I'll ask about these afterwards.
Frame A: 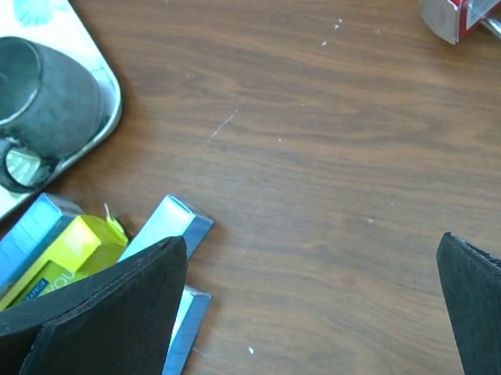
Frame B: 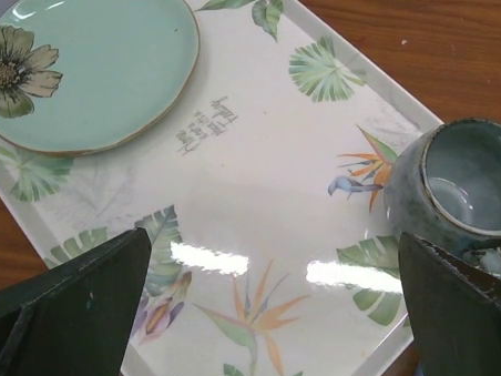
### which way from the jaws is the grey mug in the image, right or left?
right

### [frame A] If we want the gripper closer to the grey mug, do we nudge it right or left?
left

